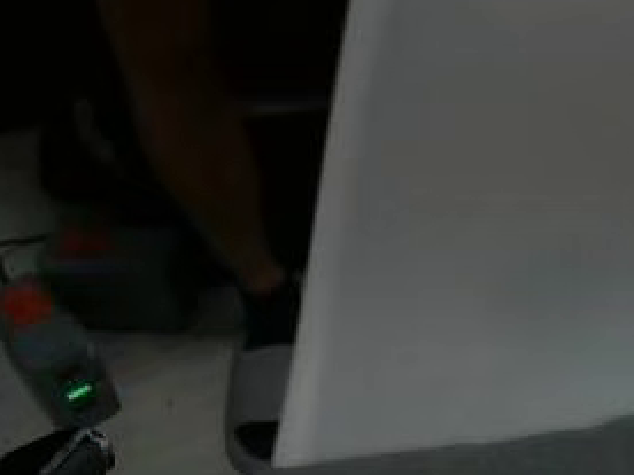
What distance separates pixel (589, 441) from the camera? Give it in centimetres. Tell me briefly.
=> Along the camera's viewing axis, pixel (589, 441) is 34.2 cm out.
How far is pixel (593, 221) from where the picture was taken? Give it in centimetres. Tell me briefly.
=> The camera sees pixel (593, 221) at a depth of 48.6 cm.
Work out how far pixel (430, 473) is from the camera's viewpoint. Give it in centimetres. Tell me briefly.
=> The z-distance from the camera to pixel (430, 473) is 34.4 cm.
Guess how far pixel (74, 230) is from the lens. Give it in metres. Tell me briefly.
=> The z-distance from the camera to pixel (74, 230) is 1.124 m.
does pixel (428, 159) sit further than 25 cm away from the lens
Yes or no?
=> yes
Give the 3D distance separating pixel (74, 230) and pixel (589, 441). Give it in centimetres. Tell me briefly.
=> The real-world distance between pixel (74, 230) and pixel (589, 441) is approximately 87.9 cm.
